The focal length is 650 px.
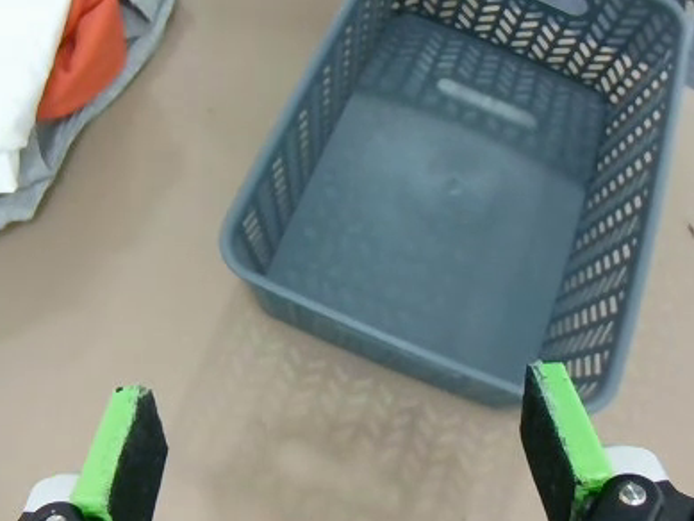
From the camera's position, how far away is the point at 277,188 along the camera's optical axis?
1.269 ft

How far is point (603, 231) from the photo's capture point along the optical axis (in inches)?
16.22

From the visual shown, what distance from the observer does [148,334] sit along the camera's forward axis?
1.412ft

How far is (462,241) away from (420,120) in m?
0.10

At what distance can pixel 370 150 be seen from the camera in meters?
0.48

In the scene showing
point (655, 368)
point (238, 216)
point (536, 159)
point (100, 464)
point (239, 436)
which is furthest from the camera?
point (536, 159)

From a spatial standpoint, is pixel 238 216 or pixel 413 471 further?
pixel 413 471

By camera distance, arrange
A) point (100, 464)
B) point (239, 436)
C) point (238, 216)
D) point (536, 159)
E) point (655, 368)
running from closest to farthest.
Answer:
point (100, 464) < point (238, 216) < point (239, 436) < point (655, 368) < point (536, 159)

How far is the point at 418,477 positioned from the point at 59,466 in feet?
0.80

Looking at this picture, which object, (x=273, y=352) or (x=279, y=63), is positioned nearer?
(x=273, y=352)

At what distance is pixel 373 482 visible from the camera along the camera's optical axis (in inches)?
16.28

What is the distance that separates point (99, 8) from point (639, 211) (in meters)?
0.39

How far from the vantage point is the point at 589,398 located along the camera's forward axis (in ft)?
1.05

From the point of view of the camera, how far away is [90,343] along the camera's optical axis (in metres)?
0.42

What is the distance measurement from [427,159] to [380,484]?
23.6 centimetres

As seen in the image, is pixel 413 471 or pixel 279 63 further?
pixel 279 63

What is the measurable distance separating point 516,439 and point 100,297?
305 mm

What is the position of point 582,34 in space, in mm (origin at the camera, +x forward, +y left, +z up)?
(461, -183, 174)

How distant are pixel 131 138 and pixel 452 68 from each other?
26.0 cm

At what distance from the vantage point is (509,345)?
0.44 meters

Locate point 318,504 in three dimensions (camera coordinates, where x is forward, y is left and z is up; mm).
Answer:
(407, 19, -160)

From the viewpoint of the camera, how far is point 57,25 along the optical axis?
0.40m

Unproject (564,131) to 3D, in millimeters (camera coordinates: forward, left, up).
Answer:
(496, -175, 103)
